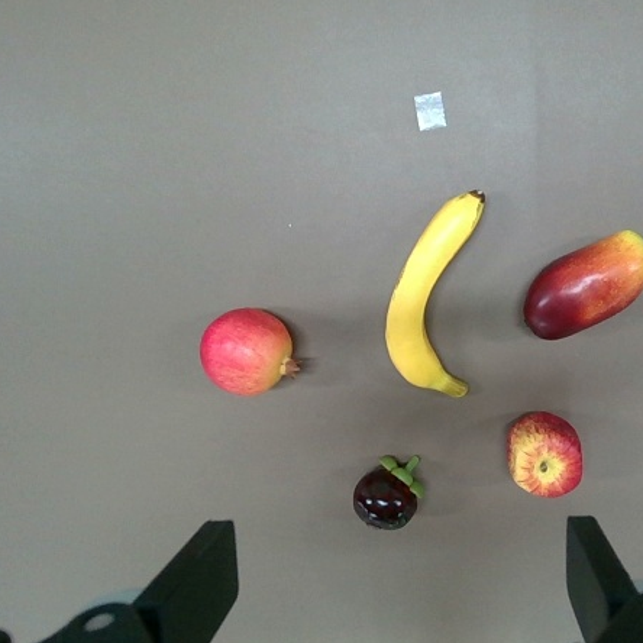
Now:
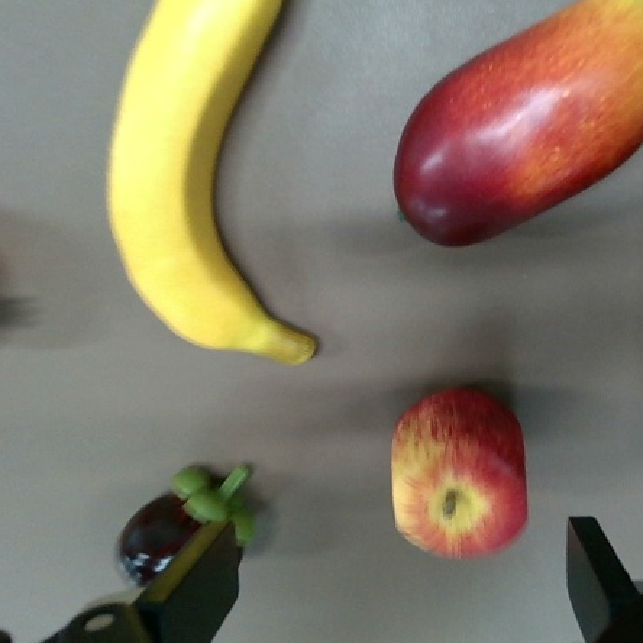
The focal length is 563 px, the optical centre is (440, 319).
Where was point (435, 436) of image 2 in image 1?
[537, 431]
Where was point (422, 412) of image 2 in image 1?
[526, 422]
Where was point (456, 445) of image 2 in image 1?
[549, 436]
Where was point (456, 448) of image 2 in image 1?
[549, 437]
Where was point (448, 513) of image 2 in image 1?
[542, 471]
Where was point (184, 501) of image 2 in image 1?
[390, 471]
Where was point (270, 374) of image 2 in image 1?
[439, 404]
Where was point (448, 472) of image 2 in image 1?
[544, 450]
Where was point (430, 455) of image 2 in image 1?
[536, 440]
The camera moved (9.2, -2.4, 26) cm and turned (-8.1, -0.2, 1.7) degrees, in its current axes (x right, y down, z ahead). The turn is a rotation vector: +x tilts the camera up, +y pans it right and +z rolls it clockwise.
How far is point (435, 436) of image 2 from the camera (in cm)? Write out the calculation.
Match in image 1: (537, 431)
Lens distortion: small
With the camera's turn undone = (537, 431) rotated by (8.1, 0.2, -1.7) degrees = (539, 347)
Parallax in x = 539 − 435 = 104 px
Pixels from centre = 539 − 440 = 99 px
Depth = (focal length × move right − pixels from centre × move ahead) / parallax = (563 × 9.2 − 99 × 26) / 104 = (5179.6 − 2574) / 104 = 2605.6 / 104 = 25.1 cm
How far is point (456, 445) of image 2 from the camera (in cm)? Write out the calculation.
Match in image 1: (549, 436)
Lens distortion: small
With the camera's turn undone = (549, 436) rotated by (8.1, 0.2, -1.7) degrees = (551, 352)
Parallax in x = 551 − 456 = 95 px
Pixels from centre = 551 − 440 = 111 px
Depth = (focal length × move right − pixels from centre × move ahead) / parallax = (563 × 9.2 − 111 × 26) / 95 = (5179.6 − 2886) / 95 = 2293.6 / 95 = 24.1 cm
